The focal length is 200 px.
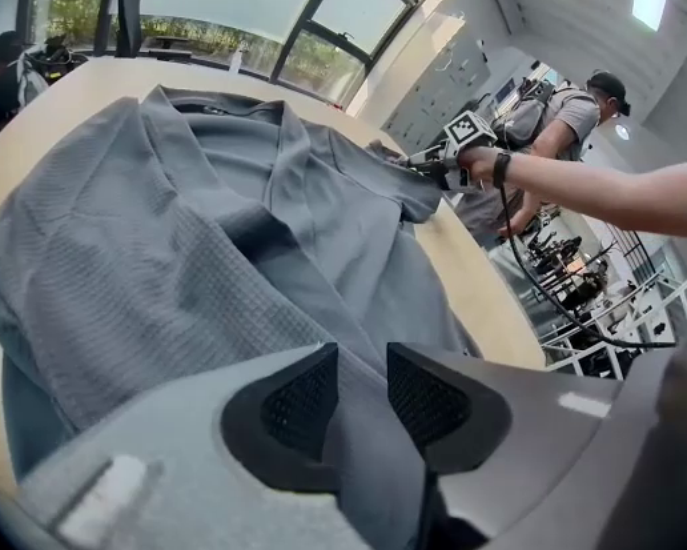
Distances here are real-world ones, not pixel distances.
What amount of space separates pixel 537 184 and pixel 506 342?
12.23 inches

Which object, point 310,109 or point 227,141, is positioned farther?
point 310,109

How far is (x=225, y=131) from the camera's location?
0.17 metres

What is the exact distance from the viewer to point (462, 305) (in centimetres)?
30.7

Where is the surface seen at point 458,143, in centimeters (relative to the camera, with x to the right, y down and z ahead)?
(22.0, -24.8, 29.8)

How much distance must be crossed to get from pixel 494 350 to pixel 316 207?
369 mm

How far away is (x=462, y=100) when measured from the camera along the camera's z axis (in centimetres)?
146.9

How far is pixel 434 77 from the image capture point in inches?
45.84

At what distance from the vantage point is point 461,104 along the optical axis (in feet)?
4.99

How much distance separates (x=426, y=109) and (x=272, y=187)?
2.22 m

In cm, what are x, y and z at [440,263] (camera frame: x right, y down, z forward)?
(17.2, -1.9, 33.5)

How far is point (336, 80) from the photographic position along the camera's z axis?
1.59 m

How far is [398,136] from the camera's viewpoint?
5.673ft

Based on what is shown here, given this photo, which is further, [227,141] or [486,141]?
[486,141]

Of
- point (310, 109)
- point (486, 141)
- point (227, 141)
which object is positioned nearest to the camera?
point (227, 141)

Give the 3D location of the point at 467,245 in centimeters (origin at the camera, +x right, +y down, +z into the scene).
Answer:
(32.5, -7.0, 46.6)

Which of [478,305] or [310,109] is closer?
[478,305]

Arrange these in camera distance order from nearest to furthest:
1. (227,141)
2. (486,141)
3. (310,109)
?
(227,141)
(486,141)
(310,109)

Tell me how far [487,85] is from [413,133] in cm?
168.1

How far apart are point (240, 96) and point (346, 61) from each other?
2230mm

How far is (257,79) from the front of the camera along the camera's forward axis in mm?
1261

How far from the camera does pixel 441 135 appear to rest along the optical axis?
218.5cm

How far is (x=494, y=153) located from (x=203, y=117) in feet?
1.49
